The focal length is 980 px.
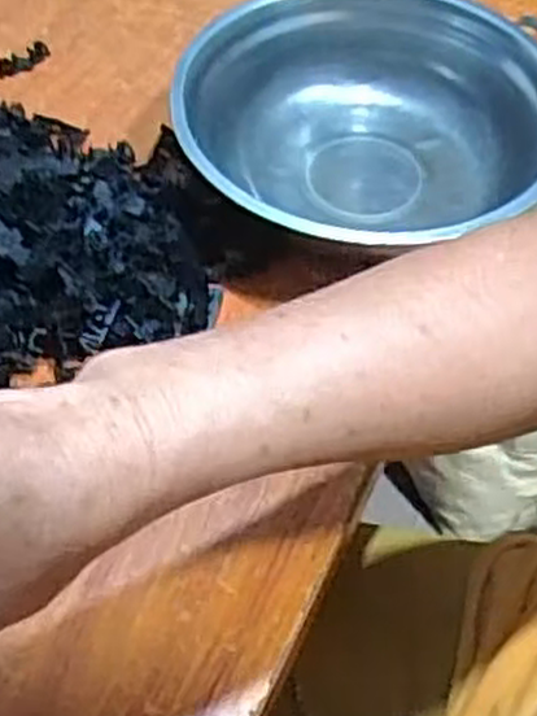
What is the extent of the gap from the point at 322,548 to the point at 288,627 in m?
0.038

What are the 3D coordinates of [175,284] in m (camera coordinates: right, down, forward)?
(-0.045, -0.036, 0.482)

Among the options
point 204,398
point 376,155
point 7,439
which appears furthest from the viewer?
point 376,155

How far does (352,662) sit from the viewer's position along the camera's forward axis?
1.594 ft

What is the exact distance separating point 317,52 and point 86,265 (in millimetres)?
203

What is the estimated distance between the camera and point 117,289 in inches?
18.45

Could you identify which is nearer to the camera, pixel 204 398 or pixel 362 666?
pixel 204 398

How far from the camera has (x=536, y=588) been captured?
18.62 inches

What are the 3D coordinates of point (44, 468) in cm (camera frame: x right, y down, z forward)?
(-5.7, 2.8, 25.6)

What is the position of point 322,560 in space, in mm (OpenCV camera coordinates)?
(23, 85, 417)

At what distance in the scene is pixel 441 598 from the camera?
1.623 feet

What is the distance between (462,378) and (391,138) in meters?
0.285

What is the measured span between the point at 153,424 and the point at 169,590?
149 millimetres

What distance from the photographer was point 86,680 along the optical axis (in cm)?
38.5

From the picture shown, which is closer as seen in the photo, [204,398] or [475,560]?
[204,398]

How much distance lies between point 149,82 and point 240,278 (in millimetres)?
172

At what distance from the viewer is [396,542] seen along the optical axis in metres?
0.528

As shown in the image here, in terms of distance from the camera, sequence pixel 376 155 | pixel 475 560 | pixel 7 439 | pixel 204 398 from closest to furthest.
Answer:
pixel 7 439, pixel 204 398, pixel 475 560, pixel 376 155

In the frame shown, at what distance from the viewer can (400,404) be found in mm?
316

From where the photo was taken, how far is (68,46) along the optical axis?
61.9 cm

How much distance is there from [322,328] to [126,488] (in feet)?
0.266

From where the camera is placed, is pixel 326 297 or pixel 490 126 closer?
pixel 326 297

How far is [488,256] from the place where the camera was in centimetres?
33.4
